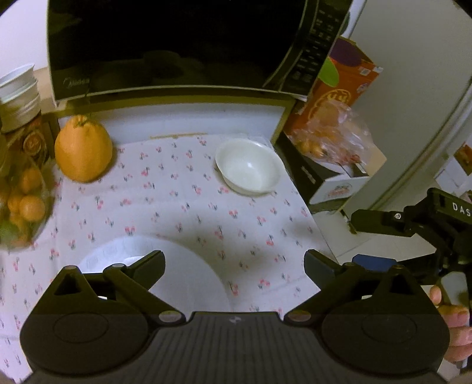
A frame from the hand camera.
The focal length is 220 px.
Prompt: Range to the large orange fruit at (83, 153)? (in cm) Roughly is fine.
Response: 23 cm.

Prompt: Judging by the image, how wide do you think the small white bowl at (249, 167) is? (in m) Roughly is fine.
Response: 0.11 m.

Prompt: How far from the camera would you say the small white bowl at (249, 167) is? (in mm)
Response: 378 mm.

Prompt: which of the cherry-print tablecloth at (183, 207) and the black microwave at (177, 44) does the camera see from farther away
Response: The cherry-print tablecloth.

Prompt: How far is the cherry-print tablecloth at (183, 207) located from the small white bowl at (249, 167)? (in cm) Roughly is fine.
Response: 14 cm.

